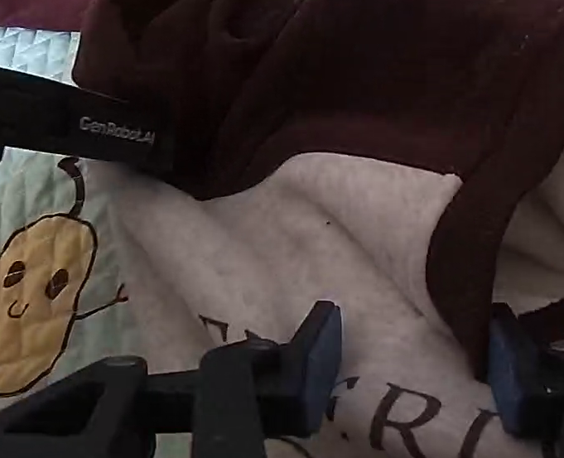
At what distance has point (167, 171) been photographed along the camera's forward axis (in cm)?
20.7

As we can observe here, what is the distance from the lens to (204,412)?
7.9 cm

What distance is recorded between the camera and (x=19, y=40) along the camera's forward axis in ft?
1.25

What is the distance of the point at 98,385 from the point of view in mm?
87

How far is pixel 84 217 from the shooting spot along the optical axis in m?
0.27

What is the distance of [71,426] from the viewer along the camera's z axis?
8.2cm

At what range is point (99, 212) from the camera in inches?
10.66

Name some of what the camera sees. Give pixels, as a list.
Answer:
- bunched sleeve [373,31]
- maroon neckband [462,246]
